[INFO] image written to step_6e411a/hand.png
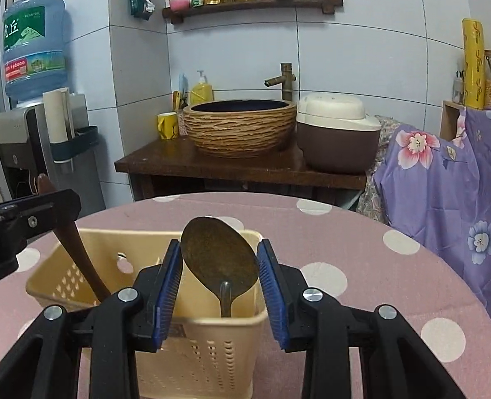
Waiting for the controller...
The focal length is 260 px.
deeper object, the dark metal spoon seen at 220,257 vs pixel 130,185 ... pixel 130,185
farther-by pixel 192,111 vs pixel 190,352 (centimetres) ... 60.5
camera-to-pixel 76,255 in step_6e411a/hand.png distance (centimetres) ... 12.5
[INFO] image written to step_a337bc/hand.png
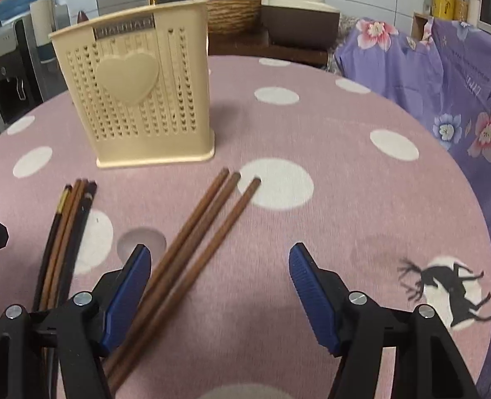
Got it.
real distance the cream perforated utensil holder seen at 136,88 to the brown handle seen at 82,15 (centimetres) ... 11.6
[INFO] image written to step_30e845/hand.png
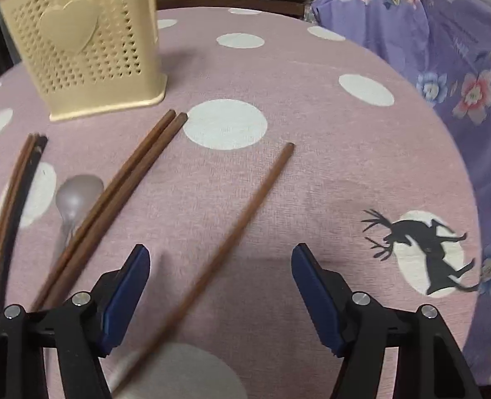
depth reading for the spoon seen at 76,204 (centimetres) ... 15.2
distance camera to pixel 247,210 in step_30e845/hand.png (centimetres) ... 16.0
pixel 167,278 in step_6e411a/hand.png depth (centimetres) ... 9.2
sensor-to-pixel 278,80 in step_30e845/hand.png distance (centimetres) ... 25.5
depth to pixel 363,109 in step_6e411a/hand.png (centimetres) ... 56.8
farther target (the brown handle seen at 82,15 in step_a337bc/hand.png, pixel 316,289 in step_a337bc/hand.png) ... brown handle seen at 82,15 in step_a337bc/hand.png
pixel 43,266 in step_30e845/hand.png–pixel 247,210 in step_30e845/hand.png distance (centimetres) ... 14.0
